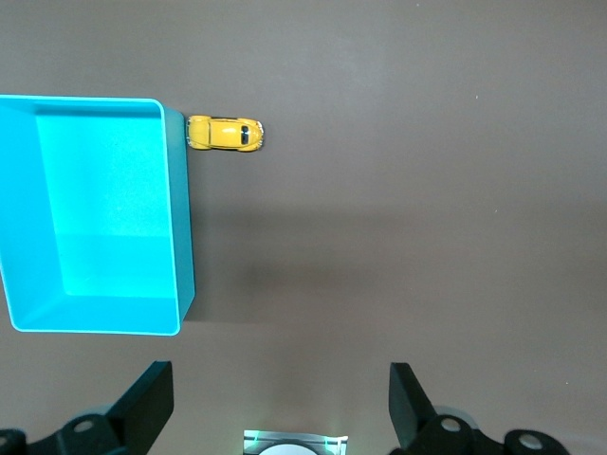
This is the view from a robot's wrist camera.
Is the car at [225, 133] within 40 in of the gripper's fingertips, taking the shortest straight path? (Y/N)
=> Y
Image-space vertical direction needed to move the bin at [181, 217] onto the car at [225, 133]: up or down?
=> up
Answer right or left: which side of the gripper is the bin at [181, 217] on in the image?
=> left
